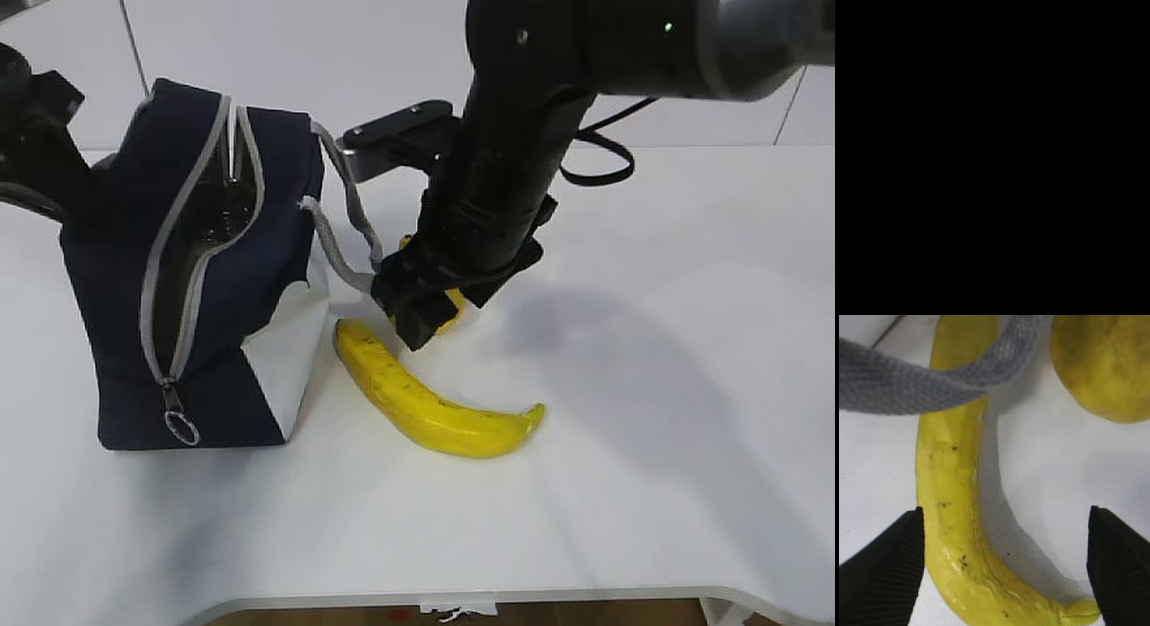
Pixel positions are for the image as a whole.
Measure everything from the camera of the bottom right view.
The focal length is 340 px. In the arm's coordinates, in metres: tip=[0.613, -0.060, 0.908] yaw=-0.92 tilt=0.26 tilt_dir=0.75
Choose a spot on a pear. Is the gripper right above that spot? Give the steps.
Pear: at (1130, 363)
Going straight down, the gripper lands at: (1005, 475)
Error right in the picture ≈ 0.054 m
Error up in the picture ≈ 0.062 m
Picture right, in the arm's axes = (cos(yaw), sin(yaw)) = (cos(-0.92), sin(-0.92)) = (0.606, -0.796)
Picture up, in the arm's axes = (-sin(yaw), cos(yaw)) = (0.796, 0.606)
Move = error right × picture right + error up × picture up = 0.054 × (0.606, -0.796) + 0.062 × (0.796, 0.606) = (0.082, -0.005) m
Goal = tip + move = (0.613, -0.060) + (0.082, -0.005) = (0.695, -0.065) m
Length of the move = √(0.082² + (-0.005)²) = 0.082 m
Lined up (within 0.02 m)? 0.082 ≥ 0.02, so no
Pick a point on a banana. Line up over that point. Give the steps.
Banana: at (954, 507)
Going straight down, the gripper lands at: (1005, 475)
Error right in the picture ≈ -0.027 m
Error up in the picture ≈ -0.009 m
Picture right, in the arm's axes = (cos(yaw), sin(yaw)) = (cos(-0.92), sin(-0.92)) = (0.606, -0.796)
Picture up, in the arm's axes = (-sin(yaw), cos(yaw)) = (0.796, 0.606)
Move = error right × picture right + error up × picture up = -0.027 × (0.606, -0.796) + (-0.009) × (0.796, 0.606) = (-0.024, 0.016) m
Goal = tip + move = (0.613, -0.060) + (-0.024, 0.016) = (0.589, -0.044) m
Length of the move = √((-0.024)² + 0.016²) = 0.029 m
Lined up before moving (within 0.02 m)? 0.029 ≥ 0.02, so no
